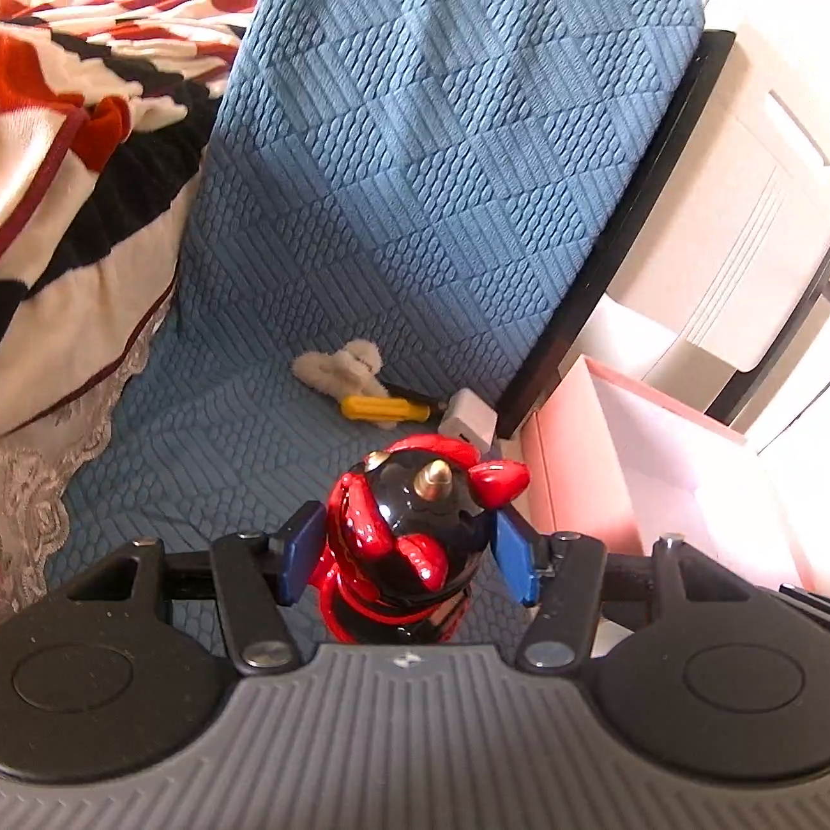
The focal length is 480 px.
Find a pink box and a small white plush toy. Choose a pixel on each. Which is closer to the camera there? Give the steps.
Pink box: pixel (610, 471), depth ≈ 36.1 cm
Small white plush toy: pixel (345, 373), depth ≈ 42.4 cm
Compare the depths: 36.1 < 42.4
Closer to the camera: pink box
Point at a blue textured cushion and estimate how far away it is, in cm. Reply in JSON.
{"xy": [415, 171], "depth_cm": 37.3}
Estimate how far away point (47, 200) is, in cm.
19.9
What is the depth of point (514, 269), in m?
0.43
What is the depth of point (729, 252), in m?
0.42
